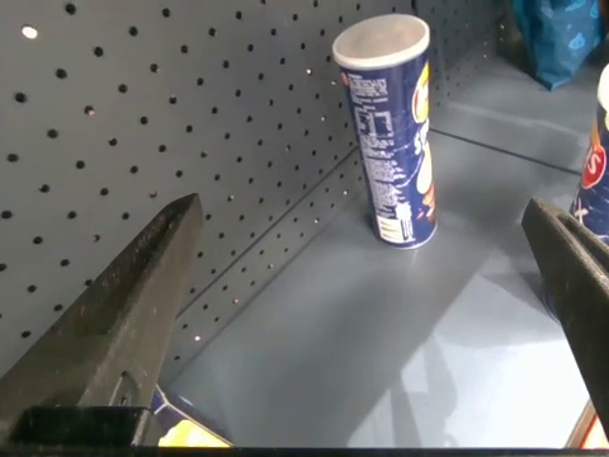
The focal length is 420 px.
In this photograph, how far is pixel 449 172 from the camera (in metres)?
0.47

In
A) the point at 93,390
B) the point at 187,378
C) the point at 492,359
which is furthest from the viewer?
the point at 187,378

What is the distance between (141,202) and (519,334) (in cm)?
32.0

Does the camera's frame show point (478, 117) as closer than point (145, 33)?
No

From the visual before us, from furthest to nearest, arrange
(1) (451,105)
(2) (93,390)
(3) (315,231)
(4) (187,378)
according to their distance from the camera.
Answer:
(1) (451,105) > (3) (315,231) > (4) (187,378) > (2) (93,390)

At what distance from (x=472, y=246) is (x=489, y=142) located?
15.9 cm

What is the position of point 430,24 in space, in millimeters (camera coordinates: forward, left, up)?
(449, -139, 225)

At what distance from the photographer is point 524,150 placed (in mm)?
464

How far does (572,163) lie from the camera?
1.421ft

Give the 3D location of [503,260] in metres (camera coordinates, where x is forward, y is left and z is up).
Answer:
(0.382, -0.189, -0.031)

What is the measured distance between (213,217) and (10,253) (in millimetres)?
145

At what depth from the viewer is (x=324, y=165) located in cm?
43.2

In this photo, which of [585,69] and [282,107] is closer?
[282,107]

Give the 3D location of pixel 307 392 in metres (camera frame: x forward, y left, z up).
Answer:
(0.352, -0.003, -0.140)

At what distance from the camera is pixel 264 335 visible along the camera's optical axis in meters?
0.40

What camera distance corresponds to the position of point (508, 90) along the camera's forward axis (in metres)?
0.54

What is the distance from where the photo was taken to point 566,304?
0.332 ft

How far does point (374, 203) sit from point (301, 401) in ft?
0.62

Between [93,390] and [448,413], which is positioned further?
[448,413]

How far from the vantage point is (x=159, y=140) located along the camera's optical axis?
0.994 feet

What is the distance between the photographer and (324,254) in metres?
0.45

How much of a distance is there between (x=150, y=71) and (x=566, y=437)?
38.4 centimetres

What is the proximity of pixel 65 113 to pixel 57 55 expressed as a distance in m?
0.03
